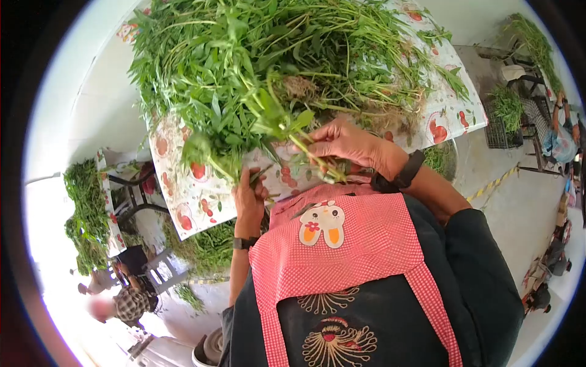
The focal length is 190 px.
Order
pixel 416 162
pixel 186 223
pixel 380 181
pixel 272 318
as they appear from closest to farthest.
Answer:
1. pixel 272 318
2. pixel 416 162
3. pixel 380 181
4. pixel 186 223

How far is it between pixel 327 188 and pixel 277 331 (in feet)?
0.951

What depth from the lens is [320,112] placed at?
1.526 ft

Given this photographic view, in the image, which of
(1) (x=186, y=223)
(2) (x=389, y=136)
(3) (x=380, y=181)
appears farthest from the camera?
(1) (x=186, y=223)

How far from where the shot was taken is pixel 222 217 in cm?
55.5

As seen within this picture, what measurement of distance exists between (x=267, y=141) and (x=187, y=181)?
321 mm

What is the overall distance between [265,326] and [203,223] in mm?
519

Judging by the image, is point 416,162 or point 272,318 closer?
point 272,318

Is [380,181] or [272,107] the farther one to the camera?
[380,181]

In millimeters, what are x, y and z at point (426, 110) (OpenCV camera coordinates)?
(345, -227, 445)

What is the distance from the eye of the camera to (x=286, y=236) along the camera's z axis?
0.240 meters

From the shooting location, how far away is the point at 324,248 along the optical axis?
0.217 metres

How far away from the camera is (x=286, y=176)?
50.4 cm

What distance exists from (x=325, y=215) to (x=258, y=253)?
111mm

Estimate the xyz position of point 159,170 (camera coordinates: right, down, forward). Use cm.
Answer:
(-57.5, -6.4, 54.4)

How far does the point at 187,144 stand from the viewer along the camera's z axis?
371mm

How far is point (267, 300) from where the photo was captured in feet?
0.594

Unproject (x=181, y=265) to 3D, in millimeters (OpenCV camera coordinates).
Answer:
(-1369, 823, 1521)

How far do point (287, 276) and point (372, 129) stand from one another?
424 mm

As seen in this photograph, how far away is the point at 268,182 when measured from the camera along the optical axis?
51.4cm

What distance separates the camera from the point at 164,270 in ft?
5.343

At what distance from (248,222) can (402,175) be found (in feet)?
0.994

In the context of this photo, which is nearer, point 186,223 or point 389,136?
point 389,136
